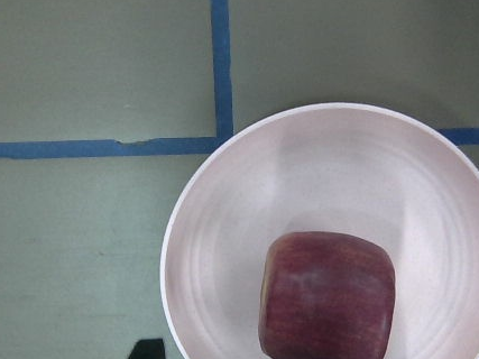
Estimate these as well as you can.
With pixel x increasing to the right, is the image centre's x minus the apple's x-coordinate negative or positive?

negative

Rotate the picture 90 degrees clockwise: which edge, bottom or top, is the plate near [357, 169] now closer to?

bottom

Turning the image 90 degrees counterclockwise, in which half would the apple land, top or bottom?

top

